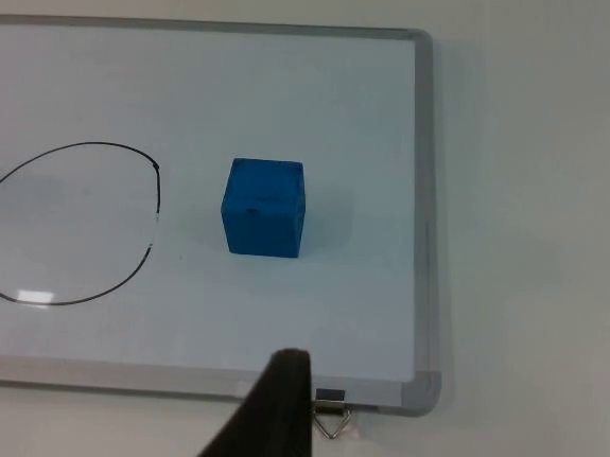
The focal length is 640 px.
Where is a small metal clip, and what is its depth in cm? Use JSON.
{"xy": [331, 415], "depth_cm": 39.2}
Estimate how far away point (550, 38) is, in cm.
63.4
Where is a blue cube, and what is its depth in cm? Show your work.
Position in the image: (265, 208)
Endpoints: (260, 255), (266, 161)
Size in the image = sqrt((266 - 260)**2 + (255 - 161)**2) = 94 px
Actual size ~ 6.7 cm
Distance = focal length * actual size / size in the image = 640 * 6.7 / 94 = 45.6 cm
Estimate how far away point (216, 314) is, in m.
0.434
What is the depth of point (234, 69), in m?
0.602
